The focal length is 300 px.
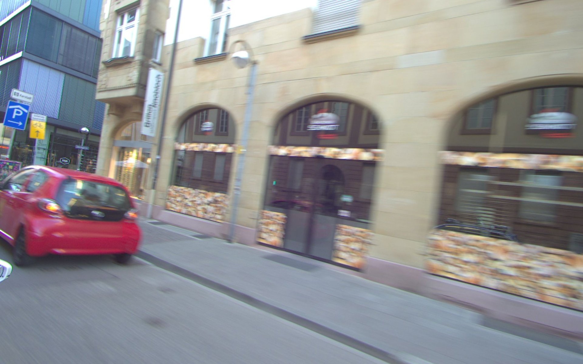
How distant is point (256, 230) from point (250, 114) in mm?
2908

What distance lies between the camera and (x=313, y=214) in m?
7.02

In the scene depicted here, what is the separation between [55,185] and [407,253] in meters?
5.87

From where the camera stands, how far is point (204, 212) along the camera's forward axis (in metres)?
8.97

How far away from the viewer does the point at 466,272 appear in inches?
205

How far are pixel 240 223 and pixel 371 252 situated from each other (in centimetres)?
354

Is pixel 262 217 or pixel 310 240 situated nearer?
pixel 310 240

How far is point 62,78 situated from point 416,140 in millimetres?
24718

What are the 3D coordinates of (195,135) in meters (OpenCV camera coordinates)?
(-3.71, -1.99, 11.38)

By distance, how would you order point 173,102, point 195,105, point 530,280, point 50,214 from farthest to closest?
point 173,102 → point 195,105 → point 530,280 → point 50,214

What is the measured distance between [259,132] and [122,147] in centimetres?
731

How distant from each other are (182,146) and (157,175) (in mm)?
1310

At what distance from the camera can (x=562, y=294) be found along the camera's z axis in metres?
4.52

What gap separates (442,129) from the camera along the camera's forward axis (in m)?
5.45

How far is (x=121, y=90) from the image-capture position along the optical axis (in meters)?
10.7

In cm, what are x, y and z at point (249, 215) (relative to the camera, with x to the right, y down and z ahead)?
(-112, 63, 775)

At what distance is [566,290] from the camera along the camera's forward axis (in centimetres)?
448

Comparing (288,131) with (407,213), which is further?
(288,131)

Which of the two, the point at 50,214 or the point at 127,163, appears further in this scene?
the point at 127,163

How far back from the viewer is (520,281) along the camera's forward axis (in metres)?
4.75

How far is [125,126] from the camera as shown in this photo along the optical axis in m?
12.1

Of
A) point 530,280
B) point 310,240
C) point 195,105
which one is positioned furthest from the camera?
point 195,105

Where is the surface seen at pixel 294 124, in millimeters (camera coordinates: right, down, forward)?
(39, -2079, 9917)
